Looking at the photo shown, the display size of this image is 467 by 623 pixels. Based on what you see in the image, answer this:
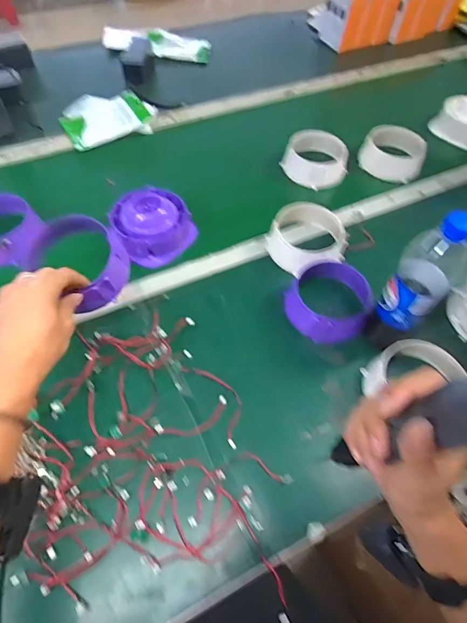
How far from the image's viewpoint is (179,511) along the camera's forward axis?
0.432 m

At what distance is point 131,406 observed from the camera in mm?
499

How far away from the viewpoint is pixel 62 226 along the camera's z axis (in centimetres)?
51.7

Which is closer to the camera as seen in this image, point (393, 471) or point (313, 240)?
point (393, 471)

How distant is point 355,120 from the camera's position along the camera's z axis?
1176 mm

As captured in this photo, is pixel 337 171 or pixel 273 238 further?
pixel 337 171

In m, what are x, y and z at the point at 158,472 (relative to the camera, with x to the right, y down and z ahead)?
(-0.089, 0.192, 0.452)

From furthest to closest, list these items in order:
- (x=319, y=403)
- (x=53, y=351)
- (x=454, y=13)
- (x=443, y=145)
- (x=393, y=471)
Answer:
(x=454, y=13) → (x=443, y=145) → (x=319, y=403) → (x=53, y=351) → (x=393, y=471)

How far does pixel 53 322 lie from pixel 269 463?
0.297 metres

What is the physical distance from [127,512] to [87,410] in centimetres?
13.5

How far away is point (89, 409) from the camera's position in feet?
1.602

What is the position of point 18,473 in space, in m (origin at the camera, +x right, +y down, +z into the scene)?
(-0.251, 0.188, 0.442)

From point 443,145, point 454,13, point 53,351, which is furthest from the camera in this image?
point 454,13

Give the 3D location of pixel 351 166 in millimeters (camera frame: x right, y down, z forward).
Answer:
(254, -314, 818)

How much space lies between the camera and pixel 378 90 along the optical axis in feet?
3.554

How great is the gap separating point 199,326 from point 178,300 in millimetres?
56

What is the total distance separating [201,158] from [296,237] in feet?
1.136

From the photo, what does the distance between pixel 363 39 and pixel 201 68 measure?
51.2 centimetres

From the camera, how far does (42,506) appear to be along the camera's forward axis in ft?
1.398

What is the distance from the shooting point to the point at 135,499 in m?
0.437

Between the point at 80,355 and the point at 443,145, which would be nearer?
the point at 80,355

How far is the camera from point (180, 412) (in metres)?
0.502

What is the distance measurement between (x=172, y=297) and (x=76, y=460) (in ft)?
0.858
